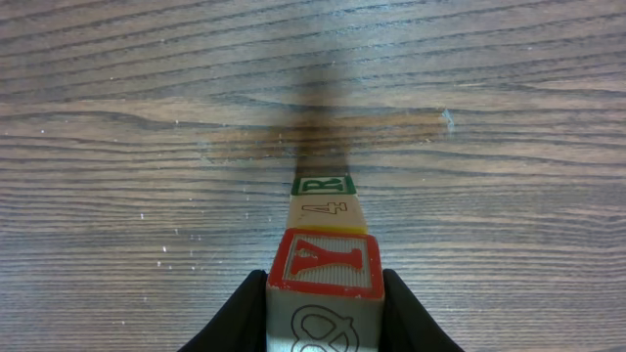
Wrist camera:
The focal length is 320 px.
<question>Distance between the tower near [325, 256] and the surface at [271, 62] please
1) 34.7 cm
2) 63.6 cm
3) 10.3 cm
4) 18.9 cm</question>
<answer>3</answer>
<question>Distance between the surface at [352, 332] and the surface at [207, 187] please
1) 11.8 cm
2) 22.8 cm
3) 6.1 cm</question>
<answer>1</answer>
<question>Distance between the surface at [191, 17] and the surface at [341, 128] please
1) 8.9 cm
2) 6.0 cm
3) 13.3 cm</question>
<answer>1</answer>
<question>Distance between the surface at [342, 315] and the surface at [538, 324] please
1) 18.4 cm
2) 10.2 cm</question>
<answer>1</answer>
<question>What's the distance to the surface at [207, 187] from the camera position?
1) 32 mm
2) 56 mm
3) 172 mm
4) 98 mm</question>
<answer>3</answer>
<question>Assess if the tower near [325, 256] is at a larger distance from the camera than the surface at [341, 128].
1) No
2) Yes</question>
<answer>1</answer>
